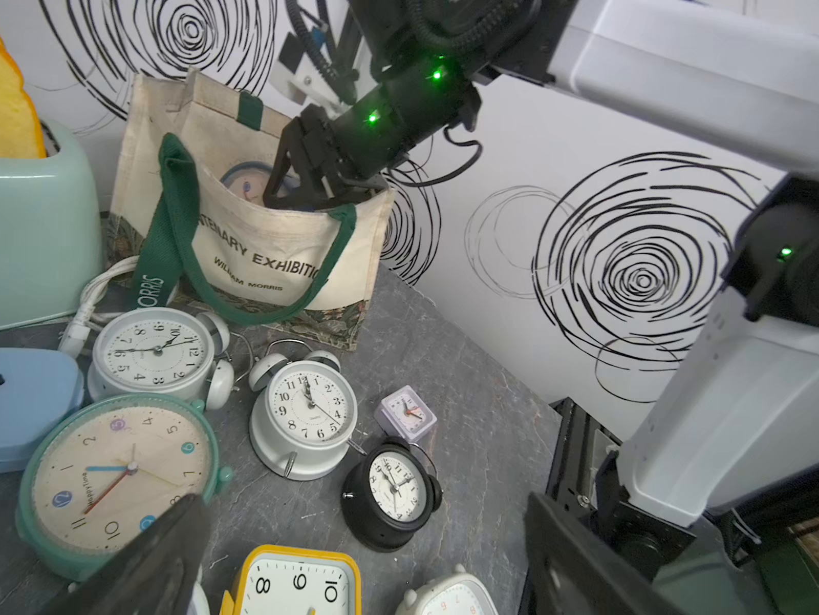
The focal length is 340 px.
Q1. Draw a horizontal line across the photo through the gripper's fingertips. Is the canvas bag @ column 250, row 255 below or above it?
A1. Above.

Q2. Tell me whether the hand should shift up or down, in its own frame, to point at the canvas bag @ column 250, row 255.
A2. Down.

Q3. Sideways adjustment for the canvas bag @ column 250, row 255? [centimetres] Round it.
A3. Left 12 centimetres.

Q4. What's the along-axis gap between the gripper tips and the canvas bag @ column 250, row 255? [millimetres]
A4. 289 millimetres.

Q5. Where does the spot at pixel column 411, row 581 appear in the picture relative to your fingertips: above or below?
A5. Below.

